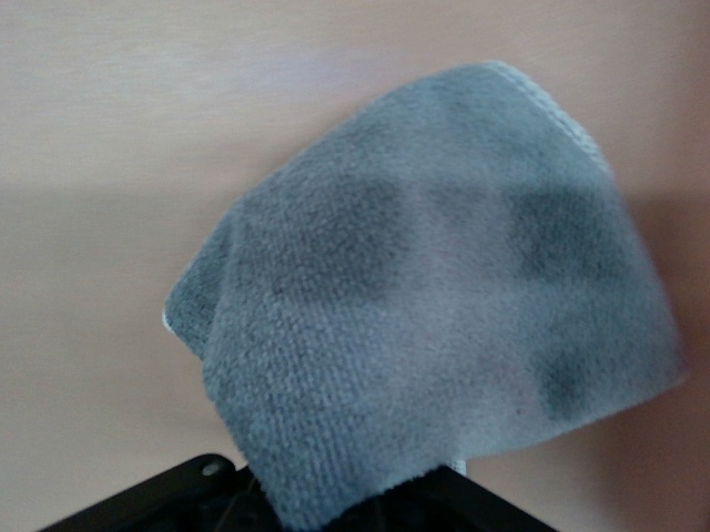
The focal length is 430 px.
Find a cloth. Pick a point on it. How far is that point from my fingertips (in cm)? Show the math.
Where the fingertips would meet: pixel (329, 423), depth ≈ 16.4 cm
Cloth: pixel (444, 331), depth ≈ 11.9 cm
Ahead = object depth - fingertip depth = 11.9 - 16.4 = -4.5 cm
Right of the fingertips ≈ 3.5 cm
Down from the fingertips ≈ -4.2 cm
Straight-line distance = √(ahead² + right² + down²) = √((-4.5)² + 3.5² + (-4.2)²) = 7.1 cm
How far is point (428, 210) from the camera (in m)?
0.129
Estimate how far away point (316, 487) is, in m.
0.086
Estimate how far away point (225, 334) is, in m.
0.104
